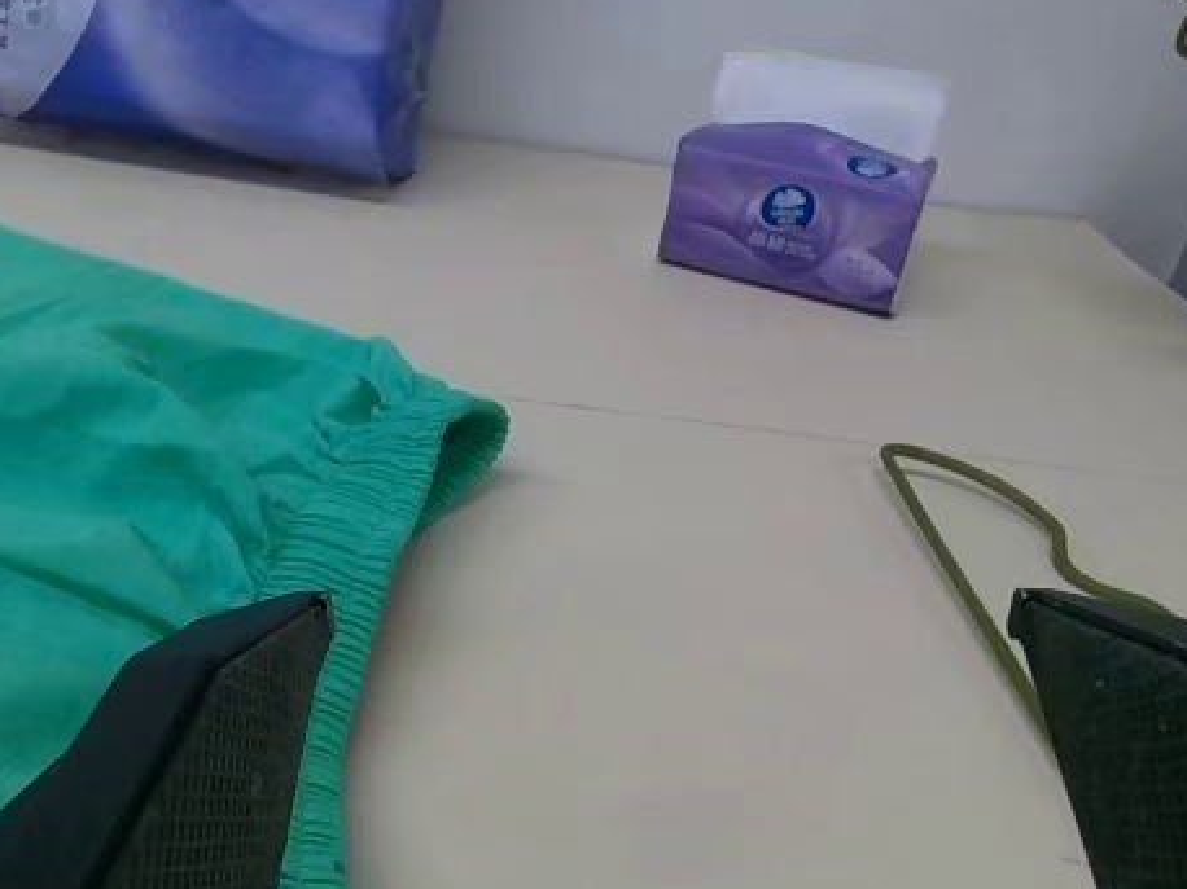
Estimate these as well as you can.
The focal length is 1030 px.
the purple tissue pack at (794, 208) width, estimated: 8 centimeters
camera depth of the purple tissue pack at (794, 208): 52 centimeters
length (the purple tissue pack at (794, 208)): 12 centimeters
